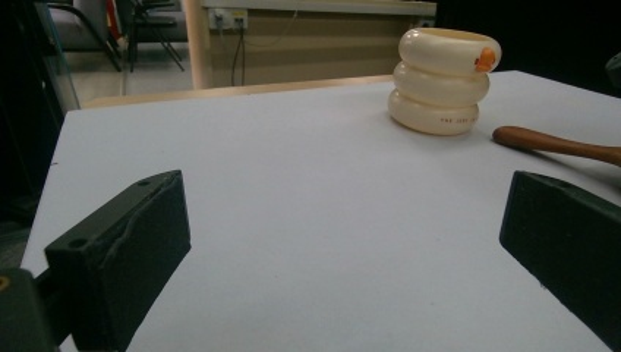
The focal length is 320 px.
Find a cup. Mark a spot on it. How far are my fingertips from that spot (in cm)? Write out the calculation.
Where the fingertips would meet: pixel (338, 181), depth ≈ 11.2 cm
Cup: pixel (443, 81), depth ≈ 32.1 cm
Ahead = object depth − fingertip depth = 32.1 − 11.2 = 20.9 cm
Right of the fingertips ≈ 12.5 cm
Down from the fingertips ≈ -9.8 cm
Straight-line distance = √(ahead² + right² + down²) = √(20.9² + 12.5² + (-9.8)²) = 26.3 cm
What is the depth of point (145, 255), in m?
0.07
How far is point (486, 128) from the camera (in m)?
0.38
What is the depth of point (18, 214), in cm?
112.9
